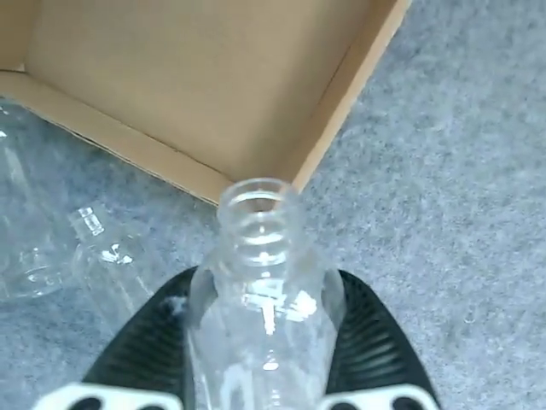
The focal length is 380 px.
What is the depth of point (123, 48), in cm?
19.0
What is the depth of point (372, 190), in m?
0.216
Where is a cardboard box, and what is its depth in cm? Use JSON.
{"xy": [171, 77], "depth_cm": 19.4}
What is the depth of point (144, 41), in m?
0.189
